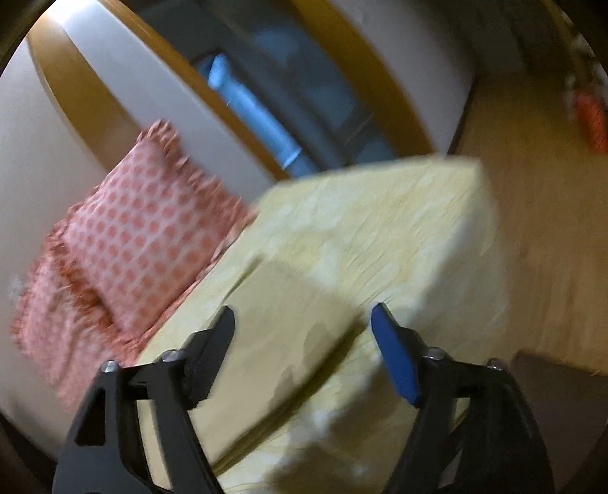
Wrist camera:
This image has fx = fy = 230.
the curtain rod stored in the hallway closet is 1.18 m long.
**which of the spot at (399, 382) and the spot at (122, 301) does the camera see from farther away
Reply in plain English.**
The spot at (122, 301) is further away.

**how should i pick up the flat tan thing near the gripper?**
pinch it gently by an edge and lift slowly so you don't drag the cover underneath.

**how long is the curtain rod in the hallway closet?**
the curtain rod is 1.18 m long.

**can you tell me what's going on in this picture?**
a two-fingered gripper is reaching toward a flat tan item on a pale yellow covered surface, with some pink cushions at the left and a wood-toned floor at the right.

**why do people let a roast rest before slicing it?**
resting lets the juices settle so less runs out when you cut it.

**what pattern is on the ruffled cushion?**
rows of reddish dots

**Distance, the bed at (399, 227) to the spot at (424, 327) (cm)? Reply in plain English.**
The distance is about 8.1 centimeters.

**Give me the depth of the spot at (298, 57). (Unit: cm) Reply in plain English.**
That's 107.5 centimeters.

